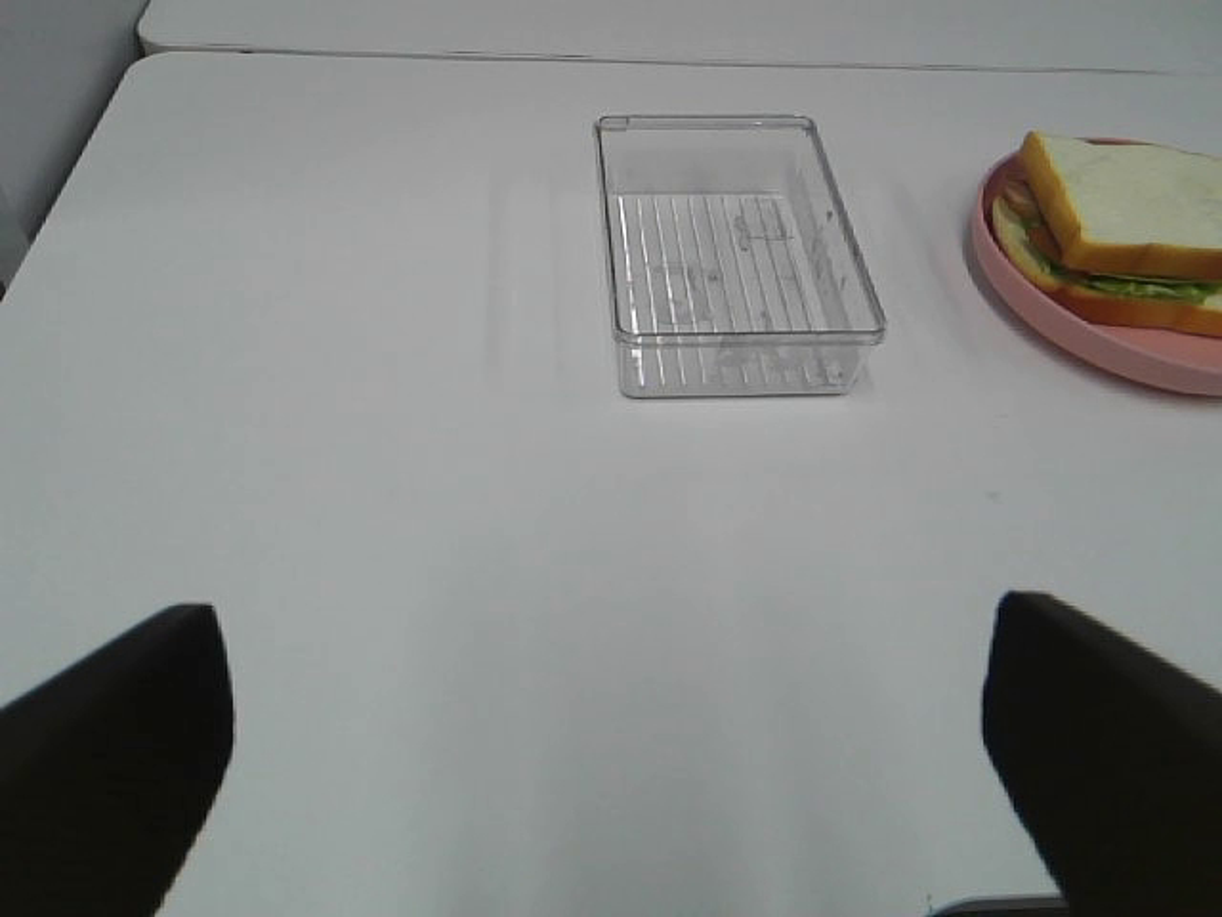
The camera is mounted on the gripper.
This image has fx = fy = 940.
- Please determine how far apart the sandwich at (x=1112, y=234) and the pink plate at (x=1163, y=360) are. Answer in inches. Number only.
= 2.8
